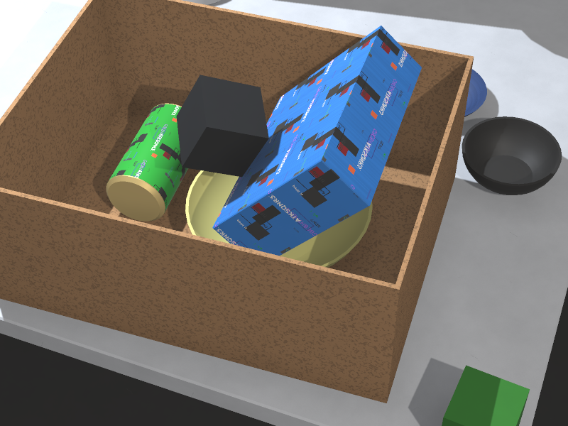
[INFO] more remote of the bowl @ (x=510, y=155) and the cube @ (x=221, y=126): bowl
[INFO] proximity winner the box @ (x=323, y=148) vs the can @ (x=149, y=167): box
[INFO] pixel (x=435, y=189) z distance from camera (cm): 93
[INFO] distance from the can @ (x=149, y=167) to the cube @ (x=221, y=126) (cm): 15
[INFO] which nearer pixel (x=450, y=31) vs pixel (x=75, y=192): pixel (x=75, y=192)
